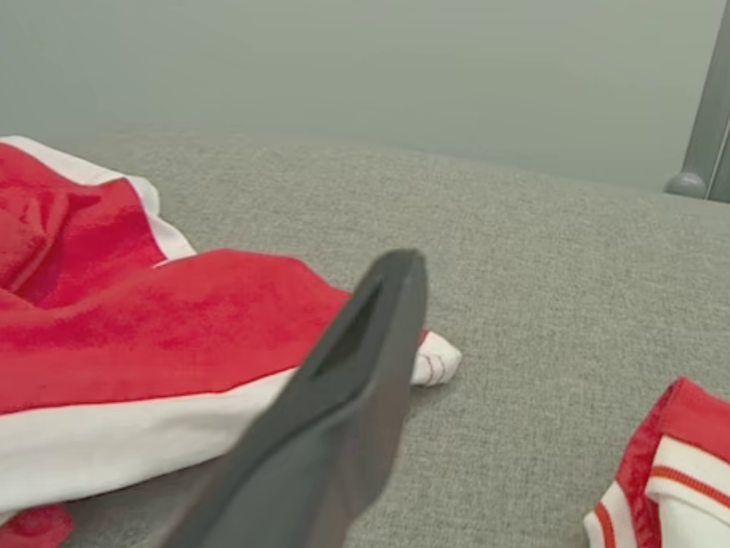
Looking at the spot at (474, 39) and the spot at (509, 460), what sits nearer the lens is the spot at (509, 460).
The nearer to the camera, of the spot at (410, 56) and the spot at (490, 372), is the spot at (490, 372).
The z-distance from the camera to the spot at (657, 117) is 70.6 cm.
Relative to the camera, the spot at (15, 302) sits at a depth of 28.3 cm.
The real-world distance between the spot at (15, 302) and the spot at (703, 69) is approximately 60.2 cm.
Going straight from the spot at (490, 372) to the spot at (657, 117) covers 50.6 cm.
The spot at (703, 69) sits 67.0 cm from the camera.
